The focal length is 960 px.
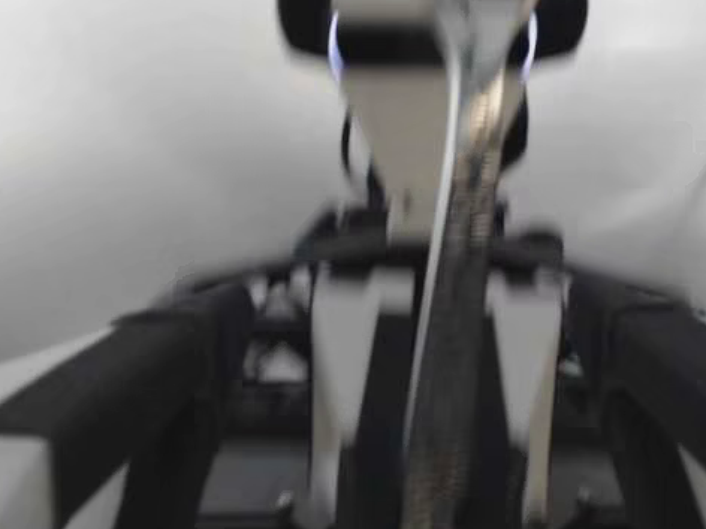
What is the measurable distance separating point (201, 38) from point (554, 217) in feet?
1.09

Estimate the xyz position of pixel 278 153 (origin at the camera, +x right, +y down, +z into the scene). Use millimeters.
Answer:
(-63, -95, 817)

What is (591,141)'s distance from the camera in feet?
2.59

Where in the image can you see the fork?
(453,322)

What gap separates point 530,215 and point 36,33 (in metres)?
0.42

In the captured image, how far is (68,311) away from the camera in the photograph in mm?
854

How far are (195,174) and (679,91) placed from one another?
0.41m

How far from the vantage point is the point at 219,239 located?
85.8 centimetres

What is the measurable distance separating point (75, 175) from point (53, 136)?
1.49 inches

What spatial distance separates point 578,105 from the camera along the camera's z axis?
30.39 inches

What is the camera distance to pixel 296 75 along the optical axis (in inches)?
30.79

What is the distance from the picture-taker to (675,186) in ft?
2.61

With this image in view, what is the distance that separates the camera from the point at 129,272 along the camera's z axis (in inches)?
33.58

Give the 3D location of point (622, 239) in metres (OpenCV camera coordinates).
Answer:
(0.238, -0.022, 0.830)

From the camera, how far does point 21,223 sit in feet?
2.67
